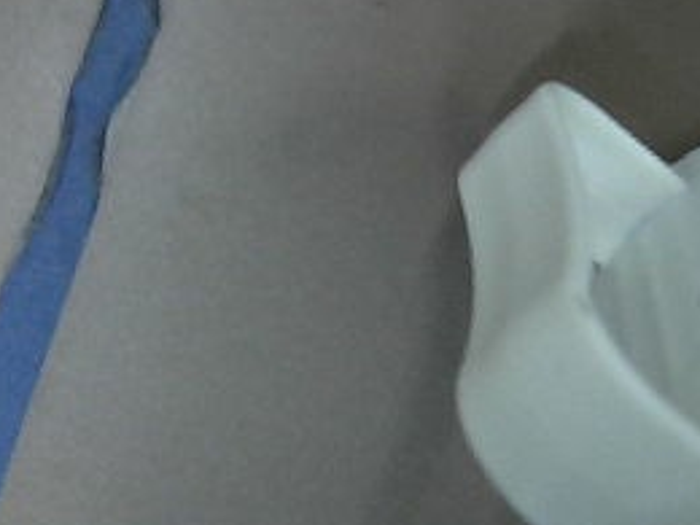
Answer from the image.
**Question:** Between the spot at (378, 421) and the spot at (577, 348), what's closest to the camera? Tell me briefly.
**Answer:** The spot at (577, 348), by the look of it.

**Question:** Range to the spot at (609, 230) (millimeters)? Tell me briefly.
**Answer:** Roughly 178 millimetres.

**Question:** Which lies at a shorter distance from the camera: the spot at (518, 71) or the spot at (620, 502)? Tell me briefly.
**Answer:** It looks like the spot at (620, 502) is nearer.

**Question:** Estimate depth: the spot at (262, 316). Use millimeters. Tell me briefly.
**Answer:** It's about 212 millimetres away.

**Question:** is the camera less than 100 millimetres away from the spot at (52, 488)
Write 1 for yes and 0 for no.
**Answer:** 0

